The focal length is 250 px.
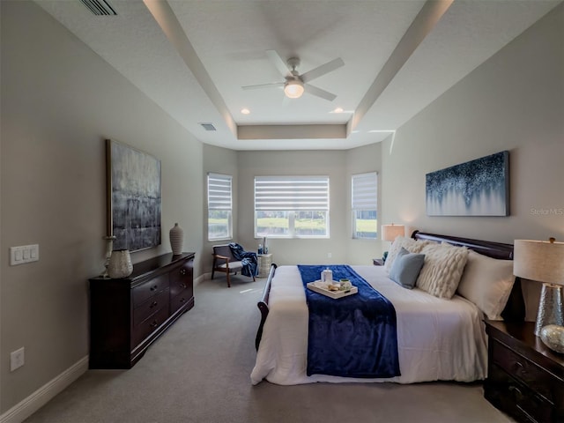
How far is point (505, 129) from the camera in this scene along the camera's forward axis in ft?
7.59

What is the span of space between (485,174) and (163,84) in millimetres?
3643

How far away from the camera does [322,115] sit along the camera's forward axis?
4.63 metres

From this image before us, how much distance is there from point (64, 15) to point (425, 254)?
396cm

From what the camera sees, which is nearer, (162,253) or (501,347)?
(501,347)

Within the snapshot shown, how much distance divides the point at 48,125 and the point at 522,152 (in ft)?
12.8

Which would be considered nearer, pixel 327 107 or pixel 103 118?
pixel 103 118

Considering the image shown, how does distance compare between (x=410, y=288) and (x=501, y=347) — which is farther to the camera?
(x=410, y=288)

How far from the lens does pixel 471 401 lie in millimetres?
1930

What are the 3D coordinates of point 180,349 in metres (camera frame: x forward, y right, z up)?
(2.69, -1.09, -1.48)

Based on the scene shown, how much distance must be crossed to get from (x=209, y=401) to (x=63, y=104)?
2.69 meters

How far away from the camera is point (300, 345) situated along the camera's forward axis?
215cm

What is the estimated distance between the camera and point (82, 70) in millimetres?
2271

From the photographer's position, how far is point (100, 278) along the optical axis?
2.33 metres

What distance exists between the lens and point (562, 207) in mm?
1865

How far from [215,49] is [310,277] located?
2.78 meters

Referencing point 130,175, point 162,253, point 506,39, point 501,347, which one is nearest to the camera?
point 501,347

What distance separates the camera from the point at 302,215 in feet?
19.9

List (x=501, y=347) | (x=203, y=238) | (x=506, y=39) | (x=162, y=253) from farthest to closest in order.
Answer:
(x=203, y=238) → (x=162, y=253) → (x=506, y=39) → (x=501, y=347)

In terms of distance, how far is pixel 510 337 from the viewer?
5.74 ft

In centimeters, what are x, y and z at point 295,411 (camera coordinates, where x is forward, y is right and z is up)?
(185, 10, -147)

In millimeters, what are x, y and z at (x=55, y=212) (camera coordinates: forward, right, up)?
(2033, -1836, -11)

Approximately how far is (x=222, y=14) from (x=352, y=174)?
4244 millimetres
